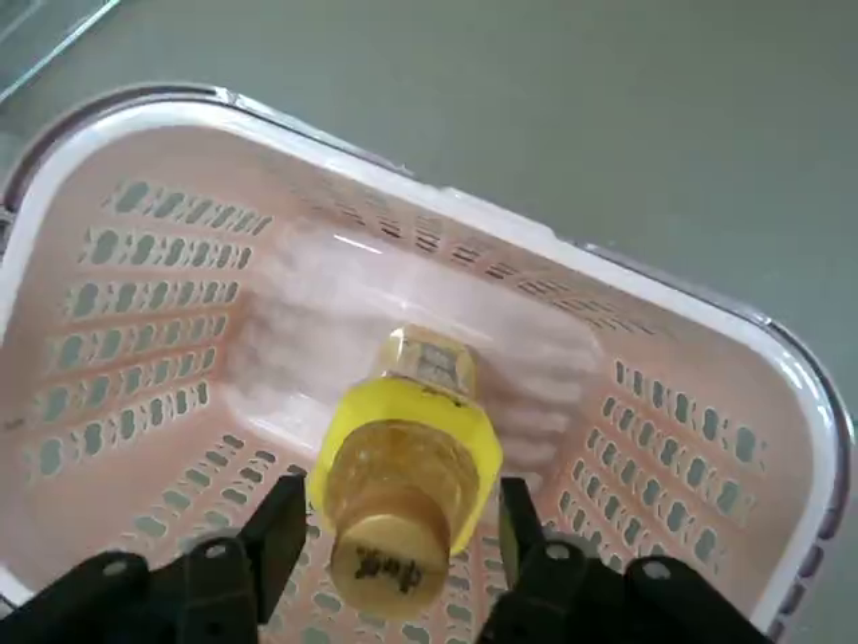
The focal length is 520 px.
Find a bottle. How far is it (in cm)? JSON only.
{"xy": [404, 475], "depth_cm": 14.8}
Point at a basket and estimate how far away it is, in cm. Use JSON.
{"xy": [216, 262], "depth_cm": 28.0}
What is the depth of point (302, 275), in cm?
33.3
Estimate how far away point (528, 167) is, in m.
0.330
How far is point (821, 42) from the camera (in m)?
0.319
